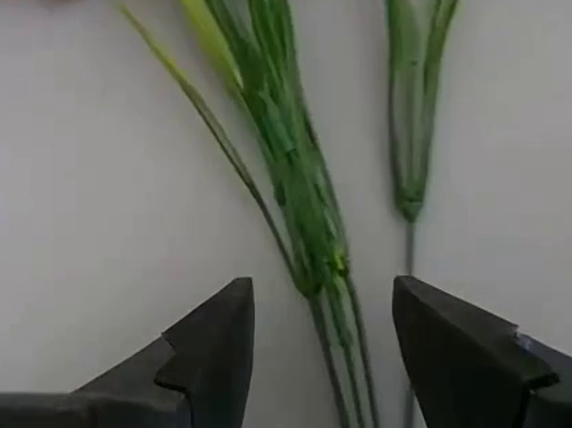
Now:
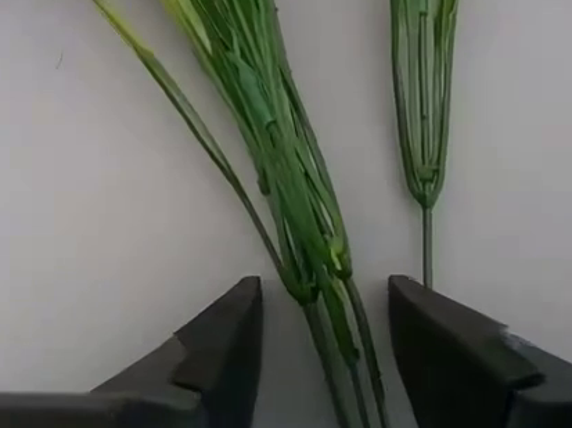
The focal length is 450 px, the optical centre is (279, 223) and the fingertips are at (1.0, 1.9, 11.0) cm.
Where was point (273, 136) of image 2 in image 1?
[292, 160]
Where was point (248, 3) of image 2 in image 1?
[276, 49]
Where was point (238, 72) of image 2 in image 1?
[267, 108]
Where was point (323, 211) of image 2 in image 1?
[328, 219]
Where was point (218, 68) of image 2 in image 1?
[249, 103]
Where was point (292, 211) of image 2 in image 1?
[304, 220]
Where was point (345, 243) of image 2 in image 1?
[346, 247]
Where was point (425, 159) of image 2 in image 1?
[412, 182]
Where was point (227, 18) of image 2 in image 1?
[258, 61]
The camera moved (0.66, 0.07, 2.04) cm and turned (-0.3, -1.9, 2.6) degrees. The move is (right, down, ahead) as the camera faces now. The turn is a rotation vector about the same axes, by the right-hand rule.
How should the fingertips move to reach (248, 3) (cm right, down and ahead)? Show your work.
In image 1: (276, 49)
Lens distortion: small
Without the rotation = (276, 49) rotated by (0.3, 1.9, -2.6) degrees = (283, 46)
Disparity in y = 46 - 3 = 43 px
Pixels from centre = 46 - 223 = -177 px
Depth = (focal length * move down - pixels from centre * move ahead) / disparity = (450 * 0.07 - (-177) * 2.04) / 43 = (31.5 - (-361.08)) / 43 = 392.58 / 43 = 9.1 cm
Right of the camera = (x - centre x) * depth / focal length = (248 - 279) * 9.1 / 450 = -0.6 cm
Down from the camera = (y - centre y) * depth / focal length = (3 - 223) * 9.1 / 450 = -4.4 cm
Offset = (right, down, depth) - fingertips = (-0.6, -4.4, 9.1) - (1.0, 1.9, 11.0) = (-1.6, -6.3, -1.9) cm
Is that point where the fingertips would close? no
